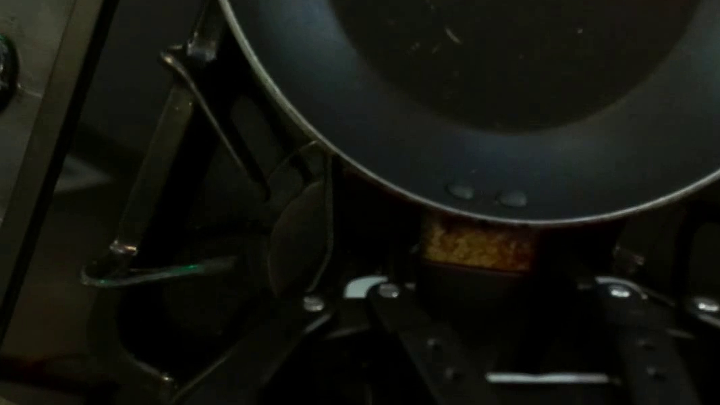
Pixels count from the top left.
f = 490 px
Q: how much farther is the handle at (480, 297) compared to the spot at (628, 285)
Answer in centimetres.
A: 2.6 centimetres
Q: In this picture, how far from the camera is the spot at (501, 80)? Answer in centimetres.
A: 17.5 centimetres
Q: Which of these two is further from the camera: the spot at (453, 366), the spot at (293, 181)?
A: the spot at (293, 181)
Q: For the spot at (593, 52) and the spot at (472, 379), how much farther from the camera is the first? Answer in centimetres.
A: 8.6 centimetres
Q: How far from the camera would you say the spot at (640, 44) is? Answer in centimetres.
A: 16.9 centimetres
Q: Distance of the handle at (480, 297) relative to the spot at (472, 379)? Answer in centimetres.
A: 6.8 centimetres
